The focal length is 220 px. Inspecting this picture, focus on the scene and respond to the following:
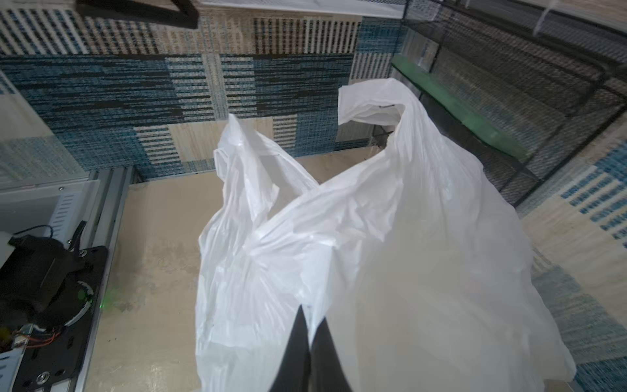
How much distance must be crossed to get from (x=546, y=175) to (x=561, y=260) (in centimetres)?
14.4

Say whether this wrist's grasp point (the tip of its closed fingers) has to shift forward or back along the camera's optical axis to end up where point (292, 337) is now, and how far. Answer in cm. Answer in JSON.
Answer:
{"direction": "back", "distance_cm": 2.1}

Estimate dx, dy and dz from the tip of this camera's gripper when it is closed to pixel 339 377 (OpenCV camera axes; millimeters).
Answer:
(7, -4, -36)

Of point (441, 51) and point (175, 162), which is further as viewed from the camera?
point (175, 162)

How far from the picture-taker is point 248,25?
0.445 metres

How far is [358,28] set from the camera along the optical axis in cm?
51.5

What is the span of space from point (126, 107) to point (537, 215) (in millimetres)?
849

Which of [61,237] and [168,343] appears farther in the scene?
[61,237]

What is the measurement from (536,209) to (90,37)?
85.3 centimetres

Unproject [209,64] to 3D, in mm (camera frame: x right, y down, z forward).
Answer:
(-215, -259, 470)

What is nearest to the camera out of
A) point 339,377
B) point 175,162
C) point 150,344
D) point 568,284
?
point 339,377

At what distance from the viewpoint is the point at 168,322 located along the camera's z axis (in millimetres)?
367

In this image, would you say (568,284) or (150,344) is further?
(568,284)

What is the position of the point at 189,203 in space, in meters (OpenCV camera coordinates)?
(-0.285, 0.020, 0.520)

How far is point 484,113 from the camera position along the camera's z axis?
451mm

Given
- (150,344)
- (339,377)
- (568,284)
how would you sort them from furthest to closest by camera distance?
(568,284) → (150,344) → (339,377)

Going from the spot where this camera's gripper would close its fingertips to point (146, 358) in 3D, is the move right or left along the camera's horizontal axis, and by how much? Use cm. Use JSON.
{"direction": "left", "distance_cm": 25.1}

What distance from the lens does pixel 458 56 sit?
0.468 metres

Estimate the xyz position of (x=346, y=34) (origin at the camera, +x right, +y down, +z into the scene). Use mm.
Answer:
(86, -350, 517)

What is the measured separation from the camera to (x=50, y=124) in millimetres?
452

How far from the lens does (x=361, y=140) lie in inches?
30.49

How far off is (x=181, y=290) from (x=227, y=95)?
15.96 inches

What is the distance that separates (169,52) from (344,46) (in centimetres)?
38.3

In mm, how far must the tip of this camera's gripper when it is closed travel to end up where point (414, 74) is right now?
455

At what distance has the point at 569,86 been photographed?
32.0 cm

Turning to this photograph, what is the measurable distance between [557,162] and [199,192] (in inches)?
27.67

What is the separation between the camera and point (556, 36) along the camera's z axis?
318 mm
